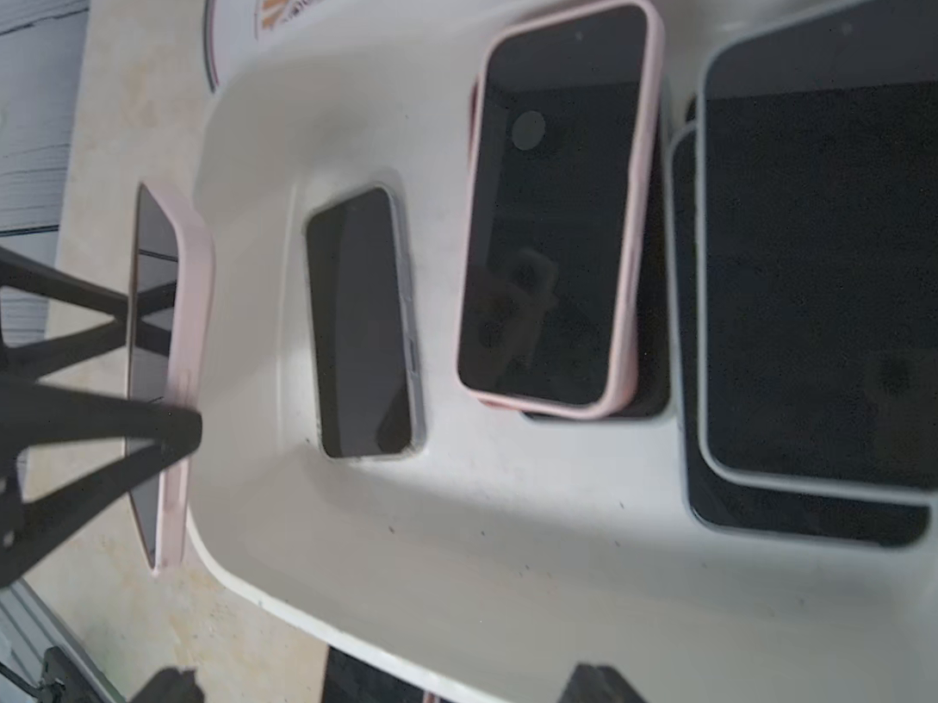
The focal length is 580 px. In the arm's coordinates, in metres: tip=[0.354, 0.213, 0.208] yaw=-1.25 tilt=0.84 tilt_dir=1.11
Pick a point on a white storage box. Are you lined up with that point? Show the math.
White storage box: at (880, 685)
Spot straight below the gripper: (669, 502)
Error right in the picture ≈ 0.065 m
Error up in the picture ≈ -0.041 m
Picture right, in the arm's axes = (cos(yaw), sin(yaw)) = (cos(-1.25), sin(-1.25)) = (0.315, -0.949)
Picture up, in the arm's axes = (-sin(yaw), cos(yaw)) = (0.949, 0.315)
Move = error right * picture right + error up * picture up = 0.065 * (0.315, -0.949) + (-0.041) * (0.949, 0.315) = (-0.018, -0.075) m
New position = tip + move = (0.354, 0.213) + (-0.018, -0.075) = (0.336, 0.138) m
Distance to move = sqrt((-0.018)^2 + (-0.075)^2) = 0.077 m
Lined up (within 0.02 m)? 0.077 >= 0.02, so no
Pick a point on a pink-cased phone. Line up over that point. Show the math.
Pink-cased phone: at (622, 351)
Spot straight below the gripper: (669, 502)
Error right in the picture ≈ -0.004 m
Error up in the picture ≈ 0.056 m
Picture right, in the arm's axes = (cos(yaw), sin(yaw)) = (cos(-1.25), sin(-1.25)) = (0.315, -0.949)
Picture up, in the arm's axes = (-sin(yaw), cos(yaw)) = (0.949, 0.315)
Move = error right * picture right + error up * picture up = -0.004 * (0.315, -0.949) + 0.056 * (0.949, 0.315) = (0.052, 0.021) m
New position = tip + move = (0.354, 0.213) + (0.052, 0.021) = (0.406, 0.234) m
Distance to move = sqrt(0.052^2 + 0.021^2) = 0.056 m
Already lined up (within 0.02 m)? 0.056 >= 0.02, so no
